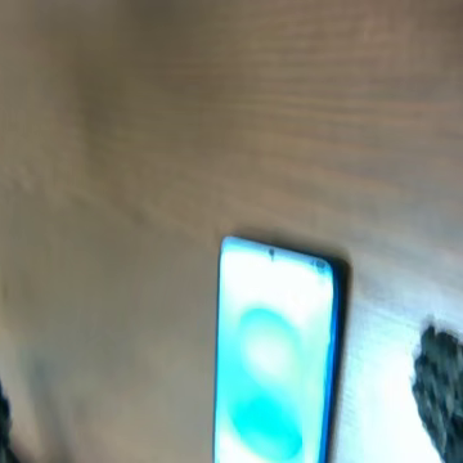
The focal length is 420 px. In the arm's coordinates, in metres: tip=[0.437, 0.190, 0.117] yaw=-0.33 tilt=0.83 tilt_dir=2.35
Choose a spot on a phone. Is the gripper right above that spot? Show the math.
Phone: pixel (281, 283)
Spot straight below the gripper: (396, 289)
Error right in the picture: about -0.056 m
Error up in the picture: about -0.004 m
Picture right, in the arm's axes = (cos(yaw), sin(yaw)) = (cos(-0.33), sin(-0.33)) = (0.946, -0.324)
Picture up, in the arm's axes = (-sin(yaw), cos(yaw)) = (0.324, 0.946)
Move = error right * picture right + error up * picture up = -0.056 * (0.946, -0.324) + (-0.004) * (0.324, 0.946) = (-0.054, 0.014) m
Goal = tip + move = (0.437, 0.190) + (-0.054, 0.014) = (0.383, 0.204) m
Distance to move = sqrt((-0.054)^2 + 0.014^2) = 0.056 m
Lined up (within 0.02 m)? 0.056 >= 0.02, so no
